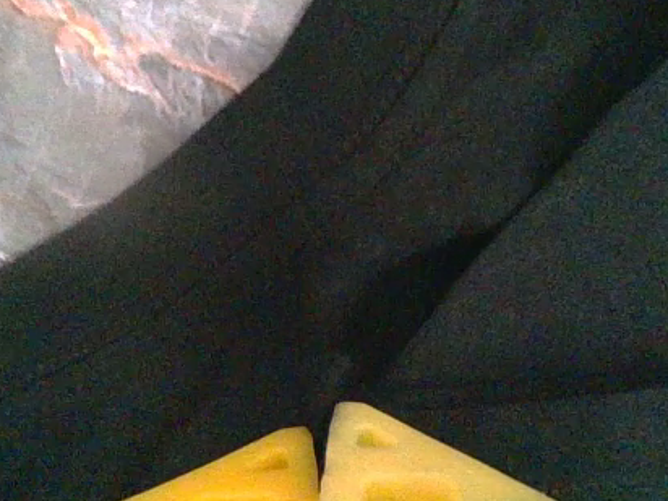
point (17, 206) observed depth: 11.2 cm
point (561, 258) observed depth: 13.2 cm
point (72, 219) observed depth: 11.4 cm
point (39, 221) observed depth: 11.3 cm
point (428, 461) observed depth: 7.8 cm
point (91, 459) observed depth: 12.2 cm
